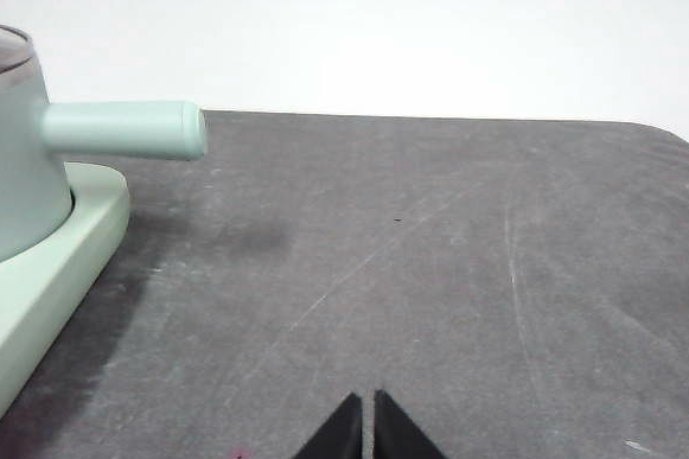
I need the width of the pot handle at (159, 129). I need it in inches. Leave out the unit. 1.1
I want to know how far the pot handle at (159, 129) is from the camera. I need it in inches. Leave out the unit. 11.1
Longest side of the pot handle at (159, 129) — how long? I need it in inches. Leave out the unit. 3.2
